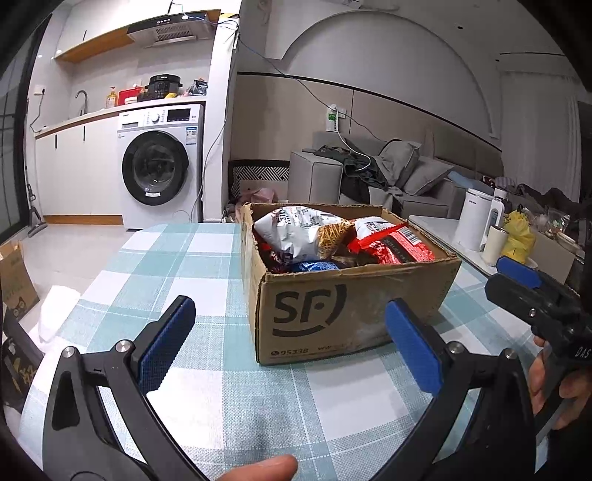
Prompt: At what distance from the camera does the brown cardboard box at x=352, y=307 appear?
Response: Approximately 0.17 meters

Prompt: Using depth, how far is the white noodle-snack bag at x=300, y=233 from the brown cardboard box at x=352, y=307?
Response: Approximately 0.08 meters

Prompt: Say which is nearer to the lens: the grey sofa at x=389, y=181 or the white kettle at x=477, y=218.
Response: The white kettle

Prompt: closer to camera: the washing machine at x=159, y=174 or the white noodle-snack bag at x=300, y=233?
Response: The white noodle-snack bag

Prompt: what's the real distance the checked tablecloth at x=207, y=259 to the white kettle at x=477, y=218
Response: Approximately 0.90 meters

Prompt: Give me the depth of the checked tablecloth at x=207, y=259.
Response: Approximately 0.34 meters

